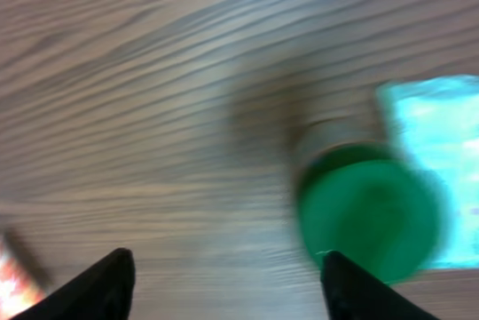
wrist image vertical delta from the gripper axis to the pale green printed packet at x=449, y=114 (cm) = up 2.3
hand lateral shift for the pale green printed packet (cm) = right 13.4
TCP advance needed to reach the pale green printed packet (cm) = 10.1
